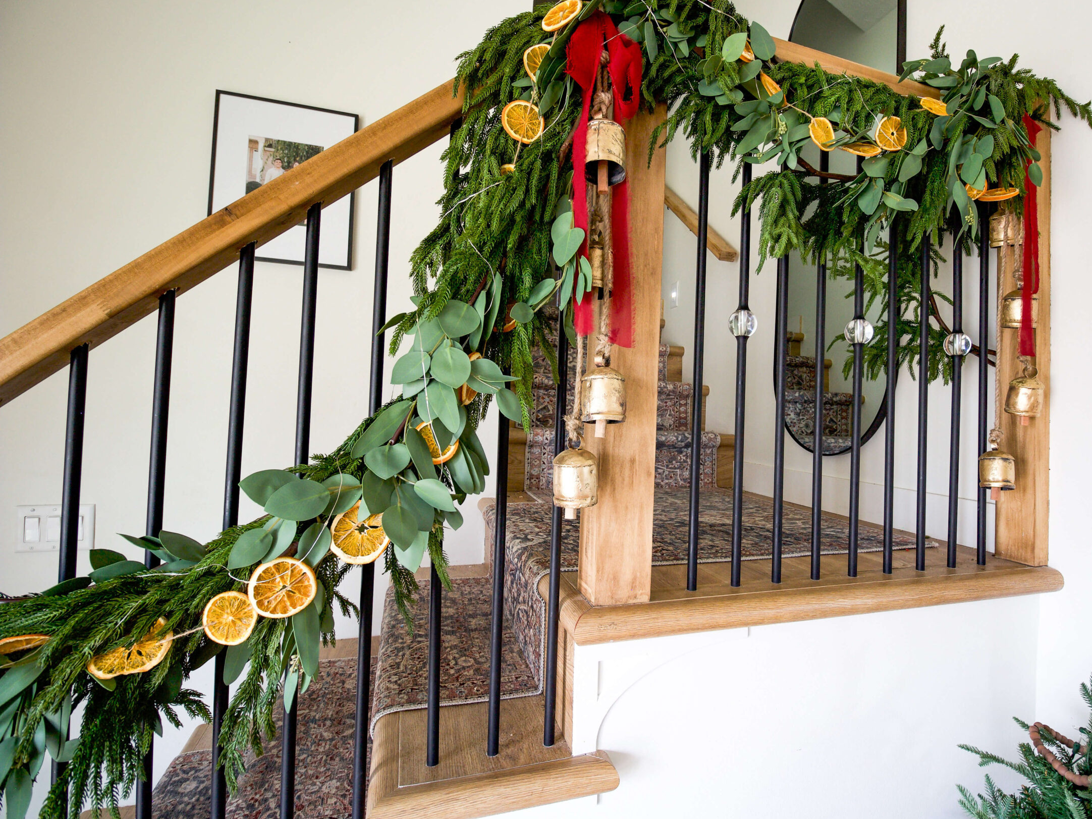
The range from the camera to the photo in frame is 211 cm.
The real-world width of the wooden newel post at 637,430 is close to 10 cm.
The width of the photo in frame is 52 cm.
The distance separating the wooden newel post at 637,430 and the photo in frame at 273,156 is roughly 171 cm.
